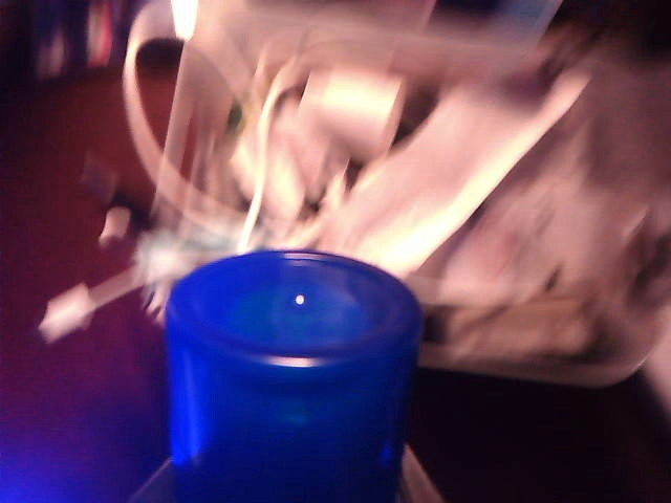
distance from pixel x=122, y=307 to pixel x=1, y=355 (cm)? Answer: 7
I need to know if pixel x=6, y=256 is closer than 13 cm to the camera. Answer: no
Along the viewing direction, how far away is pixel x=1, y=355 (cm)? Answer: 27
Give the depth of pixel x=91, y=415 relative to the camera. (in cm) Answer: 27
